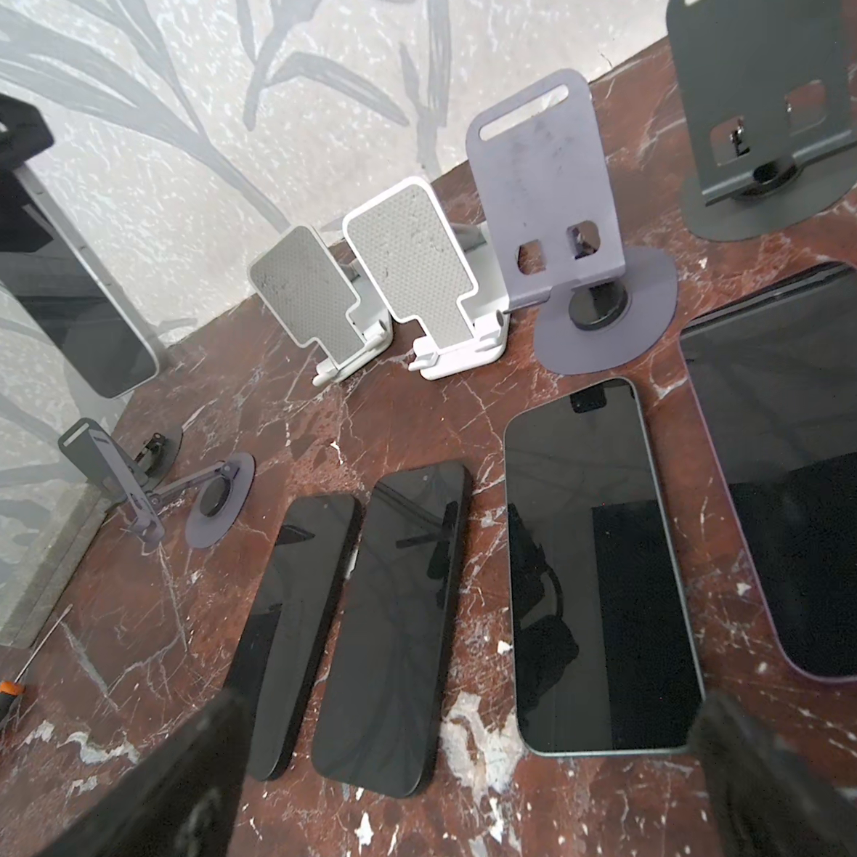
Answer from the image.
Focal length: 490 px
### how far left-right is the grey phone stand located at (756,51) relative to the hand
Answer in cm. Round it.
From here, 12 cm right.

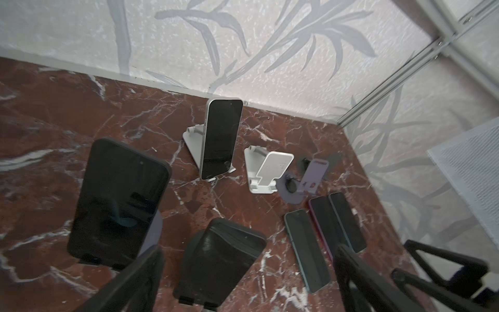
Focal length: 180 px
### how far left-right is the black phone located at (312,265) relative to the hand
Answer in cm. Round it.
From here, 14 cm right.

